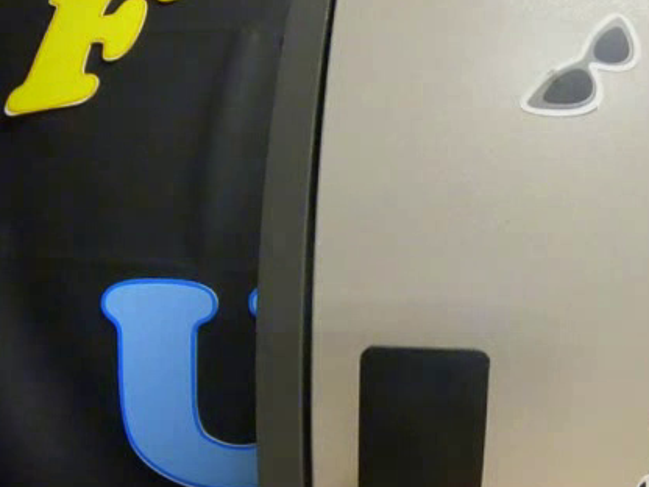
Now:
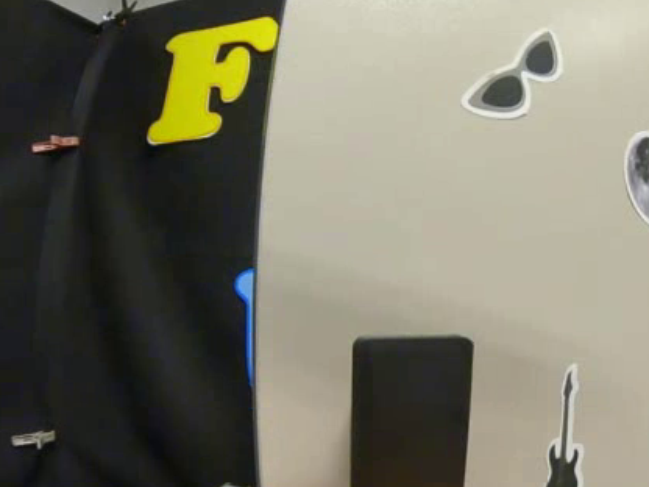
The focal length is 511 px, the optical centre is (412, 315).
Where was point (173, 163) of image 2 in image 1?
[37, 141]
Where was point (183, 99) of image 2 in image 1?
[57, 58]
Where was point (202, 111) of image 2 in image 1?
[76, 72]
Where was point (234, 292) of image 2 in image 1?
[102, 308]
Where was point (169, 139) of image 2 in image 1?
[31, 108]
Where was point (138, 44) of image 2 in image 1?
[19, 0]
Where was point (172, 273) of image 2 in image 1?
[22, 284]
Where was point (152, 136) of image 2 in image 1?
[11, 105]
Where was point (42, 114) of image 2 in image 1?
out of view
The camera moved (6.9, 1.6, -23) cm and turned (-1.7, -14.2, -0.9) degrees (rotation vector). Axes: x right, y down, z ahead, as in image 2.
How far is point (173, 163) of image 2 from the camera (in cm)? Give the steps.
In image 1: (37, 141)
Lens distortion: too large to triangulate
Estimated depth ~ 93.0 cm
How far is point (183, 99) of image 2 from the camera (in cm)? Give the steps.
In image 1: (57, 58)
Lens distortion: too large to triangulate
Estimated depth ~ 91.9 cm
